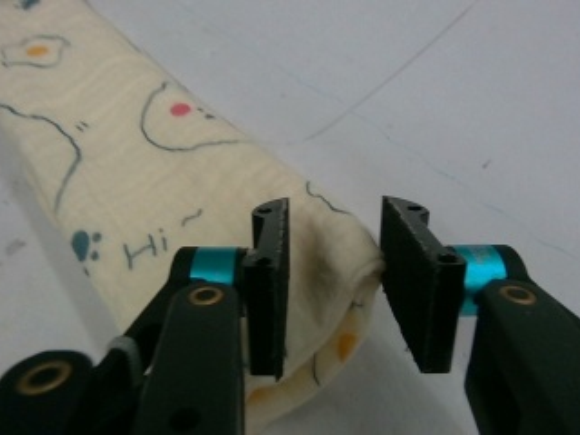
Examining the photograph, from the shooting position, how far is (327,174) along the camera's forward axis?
0.477 ft

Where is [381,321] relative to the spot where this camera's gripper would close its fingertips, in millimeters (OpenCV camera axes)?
(17, 24, 4)

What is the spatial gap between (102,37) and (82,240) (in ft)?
0.376

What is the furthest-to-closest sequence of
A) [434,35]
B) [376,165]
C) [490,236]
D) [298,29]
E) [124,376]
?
[298,29] > [434,35] > [376,165] > [490,236] > [124,376]

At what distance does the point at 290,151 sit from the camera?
0.154m

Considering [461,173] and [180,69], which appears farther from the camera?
[180,69]

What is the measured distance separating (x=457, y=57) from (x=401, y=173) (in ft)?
0.202

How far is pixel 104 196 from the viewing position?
12.8 centimetres

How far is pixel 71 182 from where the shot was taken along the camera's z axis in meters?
0.133

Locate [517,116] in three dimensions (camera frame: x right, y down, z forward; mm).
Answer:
(82, -36, 140)

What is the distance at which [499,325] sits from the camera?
60mm

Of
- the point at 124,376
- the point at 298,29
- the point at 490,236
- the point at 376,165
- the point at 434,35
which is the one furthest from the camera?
the point at 298,29

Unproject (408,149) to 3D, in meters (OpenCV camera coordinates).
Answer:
(0.043, -0.025, 0.143)

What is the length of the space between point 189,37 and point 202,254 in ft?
0.536

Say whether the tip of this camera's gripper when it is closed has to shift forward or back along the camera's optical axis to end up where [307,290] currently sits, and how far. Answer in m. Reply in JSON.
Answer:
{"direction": "back", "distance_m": 0.022}

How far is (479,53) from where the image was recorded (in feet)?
0.519

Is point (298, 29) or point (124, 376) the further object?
point (298, 29)

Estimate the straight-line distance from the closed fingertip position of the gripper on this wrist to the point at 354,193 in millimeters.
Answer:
33

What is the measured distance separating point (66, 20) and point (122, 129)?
9.7 cm

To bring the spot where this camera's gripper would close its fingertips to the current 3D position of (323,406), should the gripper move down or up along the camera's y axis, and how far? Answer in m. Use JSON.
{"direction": "down", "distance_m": 0.046}

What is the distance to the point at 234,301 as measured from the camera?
0.217 feet

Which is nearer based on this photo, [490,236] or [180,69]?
[490,236]

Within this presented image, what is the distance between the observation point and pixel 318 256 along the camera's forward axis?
9.3 centimetres

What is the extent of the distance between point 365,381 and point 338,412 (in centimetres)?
1.1

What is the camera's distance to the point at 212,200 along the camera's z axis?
11.2 centimetres

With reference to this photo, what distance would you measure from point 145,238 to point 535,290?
100 mm

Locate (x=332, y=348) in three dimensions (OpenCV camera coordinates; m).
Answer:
(0.010, 0.031, 0.092)
